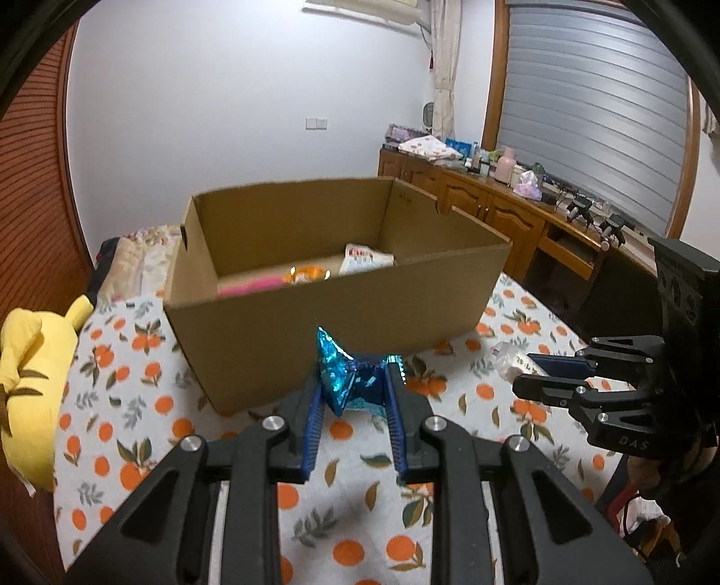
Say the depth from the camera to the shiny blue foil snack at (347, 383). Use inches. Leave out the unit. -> 4
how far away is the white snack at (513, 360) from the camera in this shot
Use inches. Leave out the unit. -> 7
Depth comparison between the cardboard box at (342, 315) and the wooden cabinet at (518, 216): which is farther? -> wooden cabinet
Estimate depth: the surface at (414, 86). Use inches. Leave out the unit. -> 74
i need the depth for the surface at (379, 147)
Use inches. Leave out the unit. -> 84
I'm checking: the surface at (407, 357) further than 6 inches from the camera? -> yep
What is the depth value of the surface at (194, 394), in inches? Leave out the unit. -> 8
